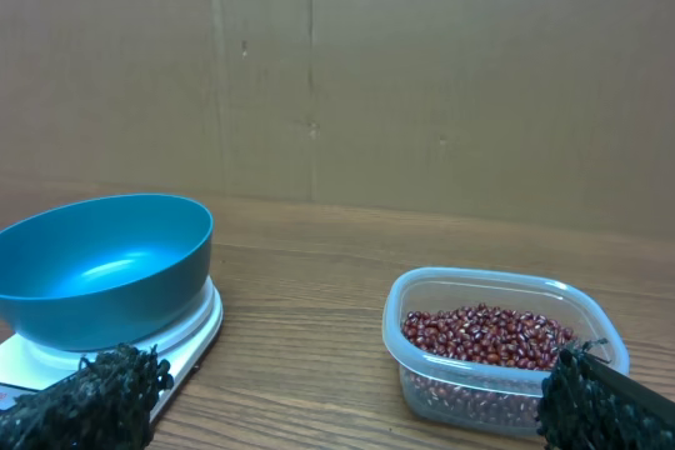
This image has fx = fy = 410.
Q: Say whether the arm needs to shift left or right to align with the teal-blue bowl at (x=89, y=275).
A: left
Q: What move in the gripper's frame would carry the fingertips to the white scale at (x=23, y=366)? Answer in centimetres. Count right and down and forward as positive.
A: [-24.9, 15.0, 15.4]
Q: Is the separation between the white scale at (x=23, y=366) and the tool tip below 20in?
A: yep
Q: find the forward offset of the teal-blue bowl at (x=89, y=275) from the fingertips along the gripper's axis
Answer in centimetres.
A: 24.1
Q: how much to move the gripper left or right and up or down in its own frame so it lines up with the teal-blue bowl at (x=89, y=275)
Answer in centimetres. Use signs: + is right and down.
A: [-24.6, 12.5]
